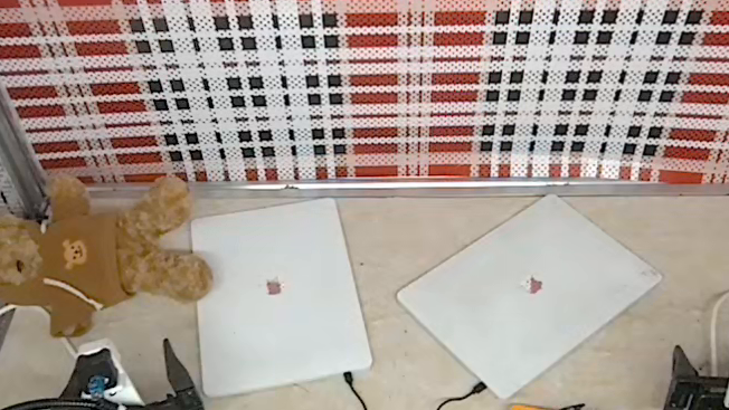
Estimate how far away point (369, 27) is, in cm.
108.2
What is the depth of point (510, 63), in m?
1.128
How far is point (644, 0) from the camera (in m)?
1.046
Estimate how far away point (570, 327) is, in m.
1.082
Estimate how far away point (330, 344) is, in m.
1.047
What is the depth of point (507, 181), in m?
1.293
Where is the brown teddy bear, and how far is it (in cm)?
(73, 259), 104.7 cm
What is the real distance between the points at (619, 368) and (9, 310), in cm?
80.7
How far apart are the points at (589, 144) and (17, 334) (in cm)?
85.8
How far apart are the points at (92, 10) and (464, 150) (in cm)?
56.0
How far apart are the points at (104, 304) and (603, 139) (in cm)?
75.8
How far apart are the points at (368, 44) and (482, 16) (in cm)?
15.4
